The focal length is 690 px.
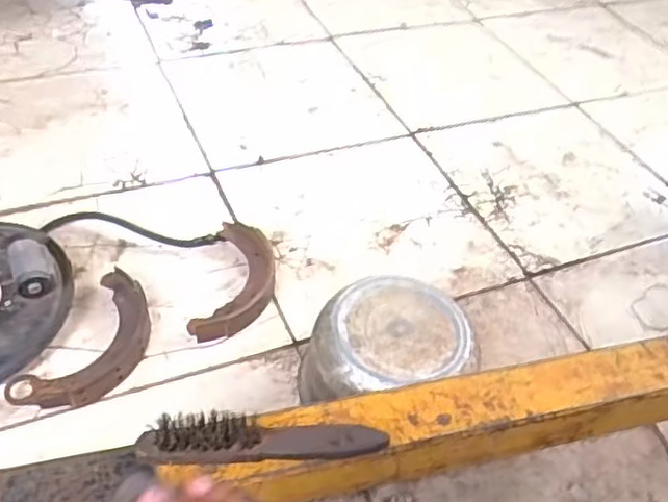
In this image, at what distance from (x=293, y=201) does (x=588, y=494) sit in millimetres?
643

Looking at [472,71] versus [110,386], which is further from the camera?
[472,71]

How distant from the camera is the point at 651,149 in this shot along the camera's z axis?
1401mm

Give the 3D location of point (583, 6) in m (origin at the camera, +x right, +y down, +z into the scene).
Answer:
(0.654, -0.641, 1.812)

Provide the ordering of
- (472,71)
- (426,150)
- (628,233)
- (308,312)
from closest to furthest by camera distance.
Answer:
(308,312) → (628,233) → (426,150) → (472,71)

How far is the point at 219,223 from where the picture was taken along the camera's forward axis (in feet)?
3.659

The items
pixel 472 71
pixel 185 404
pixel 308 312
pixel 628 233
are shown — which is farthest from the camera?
pixel 472 71

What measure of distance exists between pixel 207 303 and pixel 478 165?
0.581 meters

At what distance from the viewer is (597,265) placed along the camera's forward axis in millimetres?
1133

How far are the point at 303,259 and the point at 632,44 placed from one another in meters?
1.084

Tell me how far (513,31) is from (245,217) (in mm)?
883

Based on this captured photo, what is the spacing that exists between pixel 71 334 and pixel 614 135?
3.726ft

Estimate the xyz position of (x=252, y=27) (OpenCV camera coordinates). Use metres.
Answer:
(-0.187, -0.510, 1.577)

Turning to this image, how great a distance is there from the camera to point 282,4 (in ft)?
5.439

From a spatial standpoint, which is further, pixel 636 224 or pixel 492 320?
pixel 636 224

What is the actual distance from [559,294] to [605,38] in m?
0.894

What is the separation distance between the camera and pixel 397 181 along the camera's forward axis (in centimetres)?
124.2

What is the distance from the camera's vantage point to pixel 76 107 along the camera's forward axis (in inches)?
51.77

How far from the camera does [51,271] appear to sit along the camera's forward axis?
0.936 meters

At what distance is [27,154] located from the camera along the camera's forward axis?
119.8cm

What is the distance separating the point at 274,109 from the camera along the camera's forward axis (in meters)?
1.380

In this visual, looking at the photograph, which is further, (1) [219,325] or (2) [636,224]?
(2) [636,224]

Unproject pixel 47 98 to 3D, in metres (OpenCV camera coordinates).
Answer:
(-0.550, -0.293, 1.325)
